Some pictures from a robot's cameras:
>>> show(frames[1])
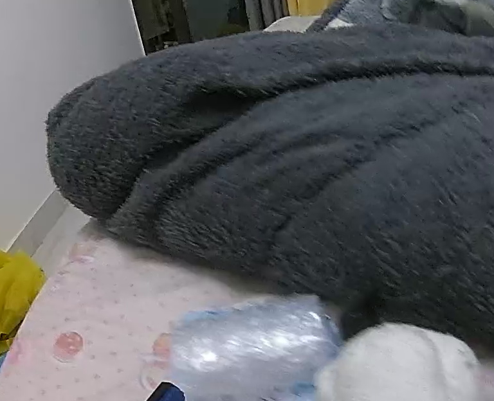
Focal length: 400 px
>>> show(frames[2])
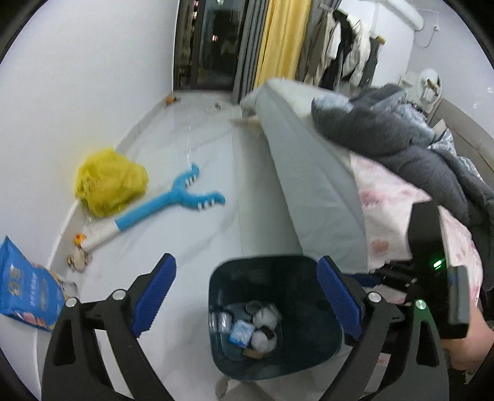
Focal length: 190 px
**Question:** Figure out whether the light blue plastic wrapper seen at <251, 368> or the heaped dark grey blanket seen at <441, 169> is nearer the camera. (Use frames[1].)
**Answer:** the light blue plastic wrapper

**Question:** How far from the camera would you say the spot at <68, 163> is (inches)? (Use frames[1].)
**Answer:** 11 in

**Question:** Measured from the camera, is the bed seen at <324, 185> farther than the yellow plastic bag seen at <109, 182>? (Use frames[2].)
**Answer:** no

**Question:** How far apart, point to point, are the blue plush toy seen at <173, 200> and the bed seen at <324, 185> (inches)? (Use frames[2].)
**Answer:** 23 in

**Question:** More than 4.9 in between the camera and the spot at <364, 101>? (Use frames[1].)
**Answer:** yes

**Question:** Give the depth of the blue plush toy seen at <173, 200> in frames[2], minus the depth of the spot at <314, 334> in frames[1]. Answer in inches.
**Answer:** 24 in

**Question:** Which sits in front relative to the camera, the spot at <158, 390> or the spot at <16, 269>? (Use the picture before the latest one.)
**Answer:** the spot at <158, 390>

